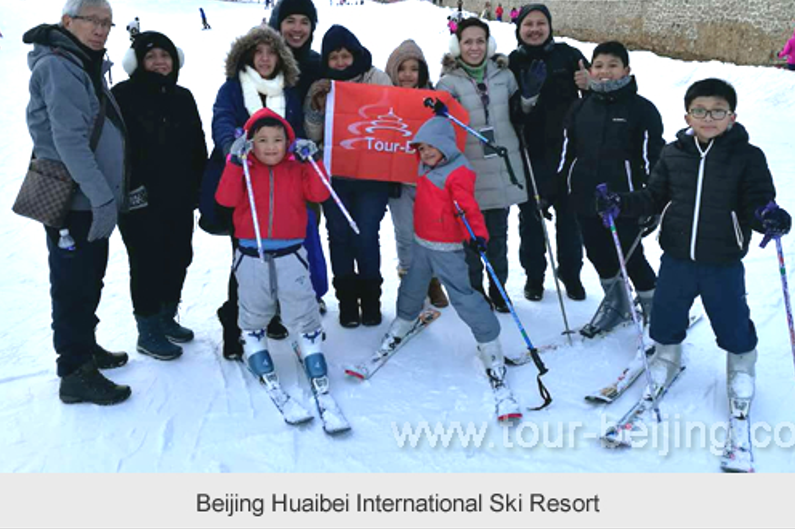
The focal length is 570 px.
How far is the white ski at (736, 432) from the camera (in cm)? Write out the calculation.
Endpoints: (733, 400), (732, 472)
True size: about 33.9 cm
Apparent size = sqrt((733 - 732)^2 + (472 - 400)^2) = 72 px
Depth = focal length * true size / apparent size = 570 * 33.9 / 72 = 268.4 cm
